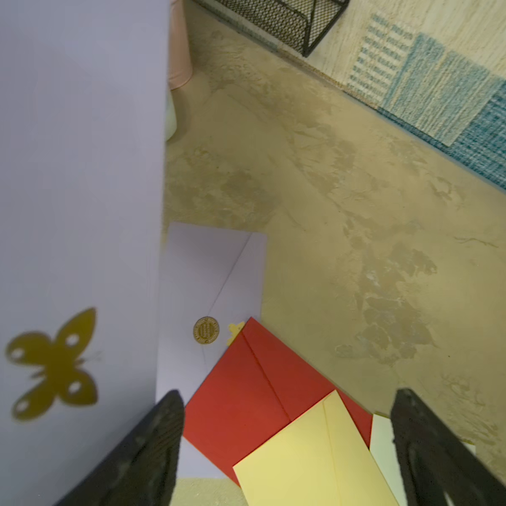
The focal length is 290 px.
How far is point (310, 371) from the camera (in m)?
0.286
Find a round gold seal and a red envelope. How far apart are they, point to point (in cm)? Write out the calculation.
Round gold seal: pixel (205, 329), depth ≈ 28.4 cm
Red envelope: pixel (262, 385), depth ≈ 27.3 cm
Difference across the image ≈ 7.4 cm
Depth difference = 28.4 − 27.3 = 1.1 cm
Straight-line distance = √(difference across the image² + depth difference²) = √(7.4² + 1.1²) = 7.5 cm
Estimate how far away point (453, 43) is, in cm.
37.9
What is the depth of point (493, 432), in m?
0.296
